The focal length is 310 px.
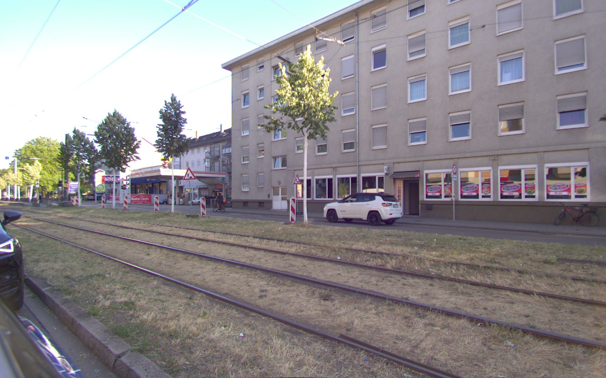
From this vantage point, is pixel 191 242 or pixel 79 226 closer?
pixel 191 242

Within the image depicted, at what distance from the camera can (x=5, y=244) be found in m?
3.63

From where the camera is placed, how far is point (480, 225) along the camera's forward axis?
15499 millimetres

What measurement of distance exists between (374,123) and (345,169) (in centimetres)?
390

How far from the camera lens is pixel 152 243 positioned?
9.52 meters

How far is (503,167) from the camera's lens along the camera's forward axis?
56.0 feet

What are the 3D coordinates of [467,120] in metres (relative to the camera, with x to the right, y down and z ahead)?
(9.82, -3.81, 18.30)

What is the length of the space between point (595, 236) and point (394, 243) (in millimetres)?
9345

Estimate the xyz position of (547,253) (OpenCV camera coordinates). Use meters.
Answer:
(5.55, 1.41, 7.00)

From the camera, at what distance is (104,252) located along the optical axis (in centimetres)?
791

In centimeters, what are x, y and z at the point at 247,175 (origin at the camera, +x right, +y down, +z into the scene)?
(-499, -115, 3088)

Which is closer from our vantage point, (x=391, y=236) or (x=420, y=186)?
(x=391, y=236)

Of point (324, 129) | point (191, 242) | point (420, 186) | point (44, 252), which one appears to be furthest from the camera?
point (420, 186)

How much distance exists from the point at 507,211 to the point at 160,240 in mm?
17046

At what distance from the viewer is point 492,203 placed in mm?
17282

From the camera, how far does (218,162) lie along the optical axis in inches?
2363

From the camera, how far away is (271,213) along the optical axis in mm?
26070

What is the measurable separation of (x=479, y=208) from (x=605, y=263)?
12.5m

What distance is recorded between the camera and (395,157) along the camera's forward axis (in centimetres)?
2099

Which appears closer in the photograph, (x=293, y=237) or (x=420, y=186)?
(x=293, y=237)

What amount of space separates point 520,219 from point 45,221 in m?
26.8

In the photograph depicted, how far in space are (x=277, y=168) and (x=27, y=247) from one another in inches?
829

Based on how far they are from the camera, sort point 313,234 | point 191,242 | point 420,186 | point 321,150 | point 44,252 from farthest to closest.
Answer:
point 321,150, point 420,186, point 313,234, point 191,242, point 44,252
